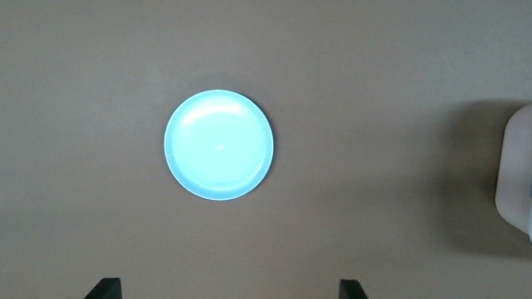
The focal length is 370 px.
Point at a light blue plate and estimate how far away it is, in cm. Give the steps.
Pixel: (219, 137)
Endpoints: (219, 89), (219, 200)
Apparent size = 200 - 89 = 111 px
Physical size ≈ 18.6 cm
Depth = focal length · physical size / apparent size = 370 · 18.6 / 111 = 62.0 cm
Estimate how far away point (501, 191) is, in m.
0.579
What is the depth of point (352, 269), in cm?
64.1
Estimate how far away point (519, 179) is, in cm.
52.1
